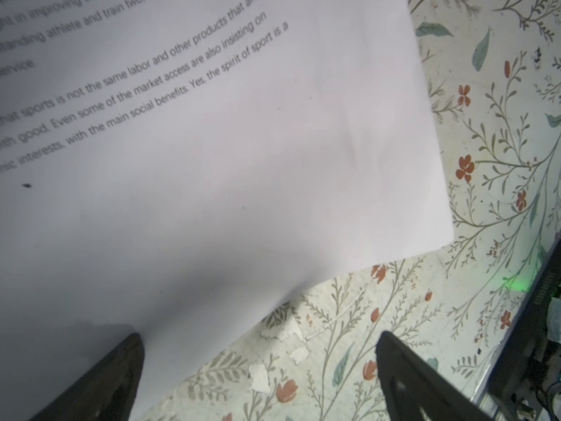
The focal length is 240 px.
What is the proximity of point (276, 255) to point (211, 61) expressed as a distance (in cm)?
8.6

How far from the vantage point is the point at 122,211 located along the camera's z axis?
8.6 centimetres

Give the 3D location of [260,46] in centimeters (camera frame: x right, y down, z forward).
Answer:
(-0.9, -6.8, 10.5)

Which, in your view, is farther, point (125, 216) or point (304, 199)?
point (304, 199)

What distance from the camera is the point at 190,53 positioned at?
93 millimetres

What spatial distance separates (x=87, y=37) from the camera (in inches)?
3.10

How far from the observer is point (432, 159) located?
0.534ft

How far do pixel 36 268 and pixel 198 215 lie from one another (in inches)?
2.32

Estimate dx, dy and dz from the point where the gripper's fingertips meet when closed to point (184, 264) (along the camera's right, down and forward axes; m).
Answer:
(-0.032, -0.029, 0.004)

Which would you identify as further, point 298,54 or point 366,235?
point 366,235

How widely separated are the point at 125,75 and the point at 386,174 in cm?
13.6

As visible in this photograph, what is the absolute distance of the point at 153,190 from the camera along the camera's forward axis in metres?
0.091

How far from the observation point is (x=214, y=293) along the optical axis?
104 millimetres

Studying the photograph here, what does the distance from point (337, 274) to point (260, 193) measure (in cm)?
6.3

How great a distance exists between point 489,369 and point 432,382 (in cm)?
20.0

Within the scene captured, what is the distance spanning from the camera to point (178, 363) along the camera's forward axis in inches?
3.91

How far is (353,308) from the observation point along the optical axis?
142 millimetres

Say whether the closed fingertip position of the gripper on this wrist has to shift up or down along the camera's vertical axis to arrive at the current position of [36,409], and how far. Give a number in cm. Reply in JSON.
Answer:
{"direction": "down", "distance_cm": 1.7}

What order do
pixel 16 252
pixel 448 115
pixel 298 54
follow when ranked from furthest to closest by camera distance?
pixel 448 115, pixel 298 54, pixel 16 252

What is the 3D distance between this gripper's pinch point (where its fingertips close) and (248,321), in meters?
0.020

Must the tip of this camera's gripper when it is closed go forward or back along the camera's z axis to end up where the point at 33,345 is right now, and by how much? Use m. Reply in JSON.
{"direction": "back", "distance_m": 0.017}

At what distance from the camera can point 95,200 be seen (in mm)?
83

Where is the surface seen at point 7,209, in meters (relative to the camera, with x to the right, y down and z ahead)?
(-0.093, 0.000, 0.072)

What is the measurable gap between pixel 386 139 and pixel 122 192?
0.137 meters

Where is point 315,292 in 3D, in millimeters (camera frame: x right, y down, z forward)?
(18, 41, 129)

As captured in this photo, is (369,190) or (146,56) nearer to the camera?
(146,56)

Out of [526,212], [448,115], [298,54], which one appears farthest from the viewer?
[526,212]
